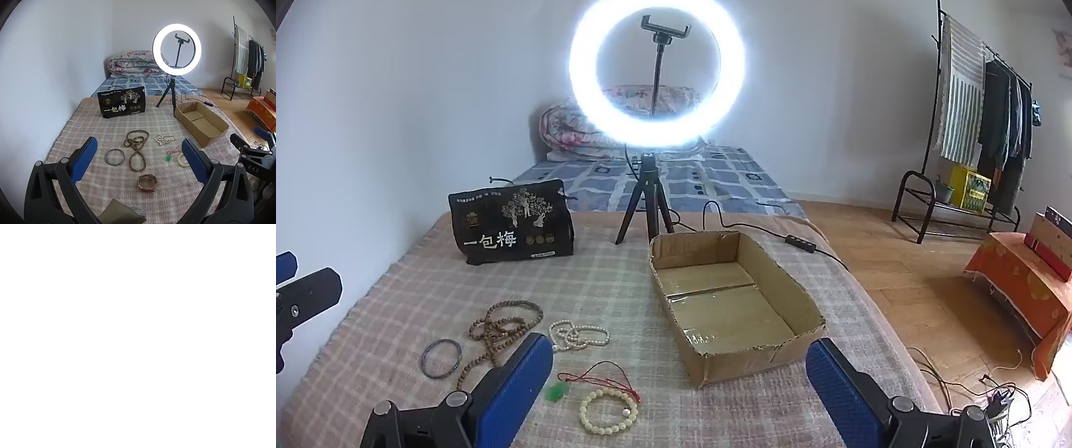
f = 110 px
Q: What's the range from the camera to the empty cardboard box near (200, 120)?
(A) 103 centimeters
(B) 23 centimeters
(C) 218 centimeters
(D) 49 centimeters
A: (D) 49 centimeters
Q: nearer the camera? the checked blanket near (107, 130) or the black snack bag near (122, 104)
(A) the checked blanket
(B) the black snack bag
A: (A) the checked blanket
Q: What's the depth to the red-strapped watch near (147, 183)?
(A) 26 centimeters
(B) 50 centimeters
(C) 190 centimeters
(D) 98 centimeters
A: (A) 26 centimeters
